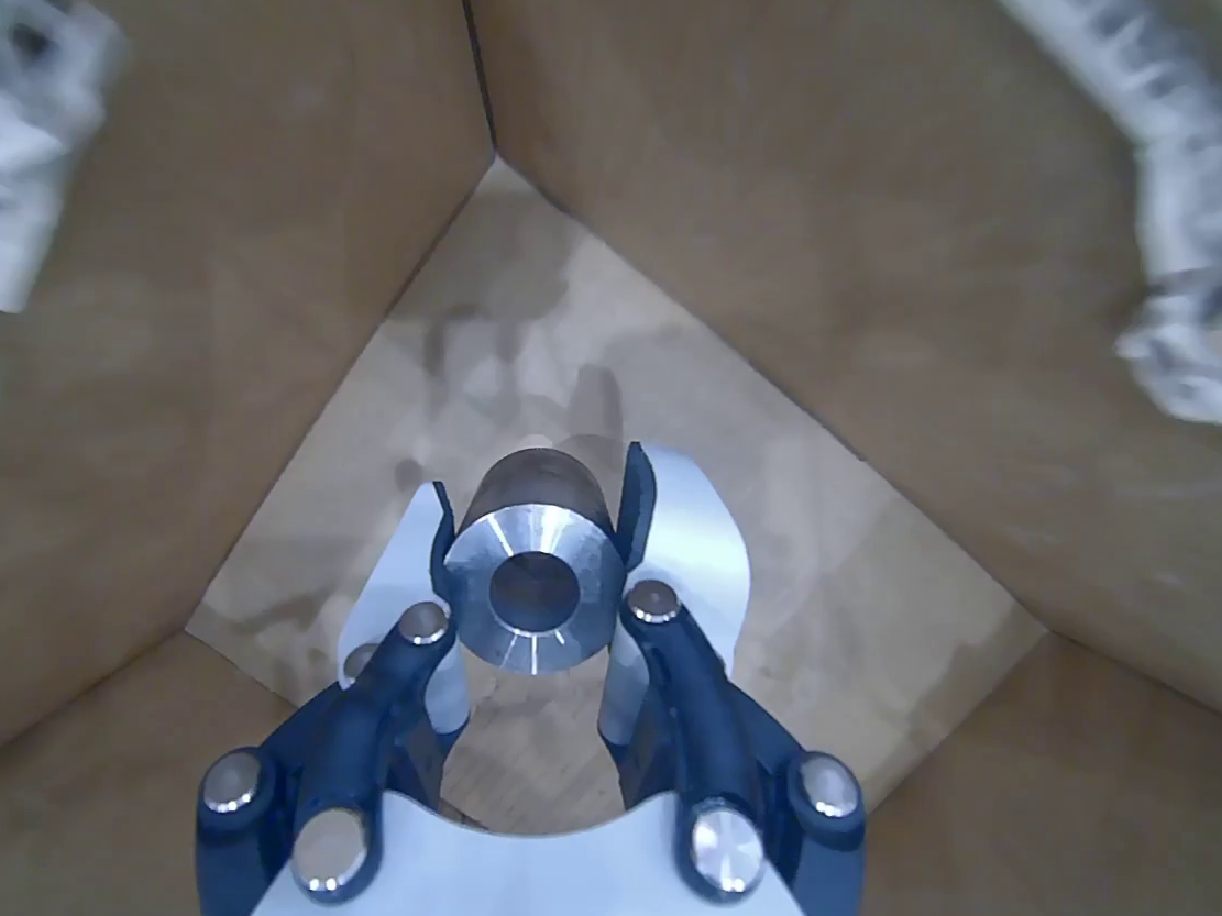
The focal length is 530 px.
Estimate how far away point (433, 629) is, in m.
0.089
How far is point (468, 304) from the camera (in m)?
0.193
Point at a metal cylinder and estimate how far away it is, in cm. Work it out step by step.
Position in the image: (531, 593)
Opposite edges: (450, 576), (616, 547)
Apparent size = √((616 − 450)² + (576 − 547)²) = 169 px
Real size ≈ 3.4 cm
Distance from the camera = focal length × real size ÷ apparent size = 530 × 3.4 ÷ 169 = 10.7 cm
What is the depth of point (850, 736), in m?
0.219
